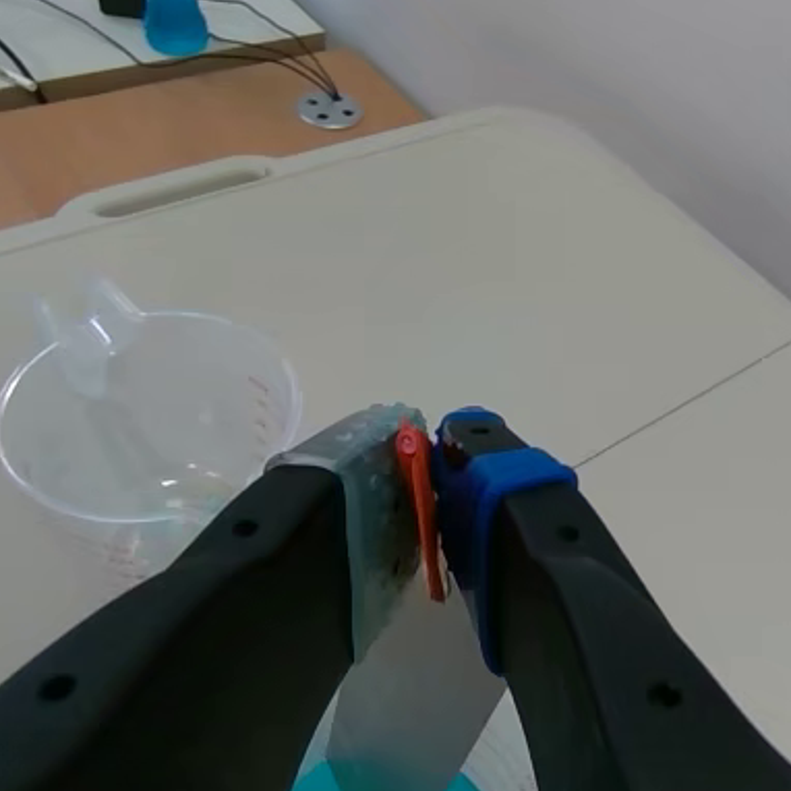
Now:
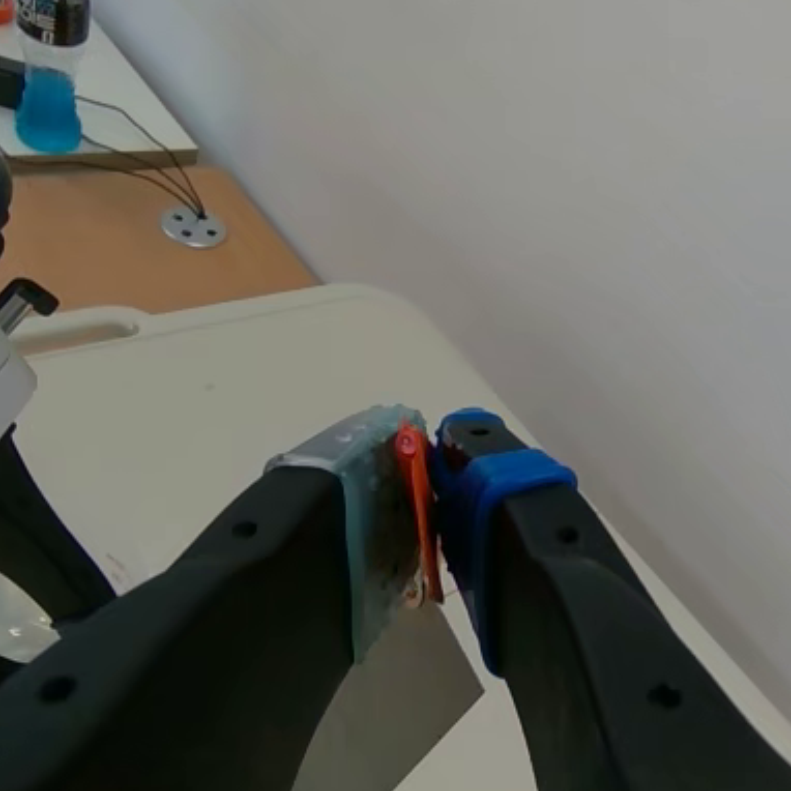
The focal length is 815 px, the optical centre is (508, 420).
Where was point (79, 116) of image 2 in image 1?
[204, 14]
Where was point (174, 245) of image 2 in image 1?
[312, 129]
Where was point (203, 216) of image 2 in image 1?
[338, 97]
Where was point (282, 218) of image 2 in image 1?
[418, 86]
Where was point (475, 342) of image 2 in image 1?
[642, 177]
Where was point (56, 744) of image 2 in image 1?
on the gripper
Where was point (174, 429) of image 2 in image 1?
[316, 269]
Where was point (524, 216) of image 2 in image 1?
[687, 6]
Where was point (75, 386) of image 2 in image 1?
[207, 233]
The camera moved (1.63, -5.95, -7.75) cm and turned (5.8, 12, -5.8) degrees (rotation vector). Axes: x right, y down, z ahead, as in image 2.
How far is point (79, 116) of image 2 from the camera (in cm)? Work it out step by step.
In image 1: (204, 14)
Lens distortion: small
With the camera's turn undone = (204, 14) rotated by (-5.8, -12, 5.8) degrees = (54, 40)
Parallax in y = 40 - 116 = -76 px
Pixels from centre = 40 - 420 = -380 px
Depth = (focal length * move down - pixels from centre * move ahead) / parallax = (815 * (-5.95) - (-380) * (-7.75)) / (-76) = (-4849.25 - 2945) / (-76) = -7794.25 / (-76) = 102.6 cm
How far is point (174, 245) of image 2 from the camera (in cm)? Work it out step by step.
In image 1: (312, 129)
Lens distortion: small
With the camera's turn undone = (312, 129) rotated by (-5.8, -12, 5.8) degrees = (158, 174)
Parallax in y = 174 - 245 = -71 px
Pixels from centre = 174 - 420 = -246 px
Depth = (focal length * move down - pixels from centre * move ahead) / parallax = (815 * (-5.95) - (-246) * (-7.75)) / (-71) = (-4849.25 - 1906.5) / (-71) = -6755.75 / (-71) = 95.2 cm
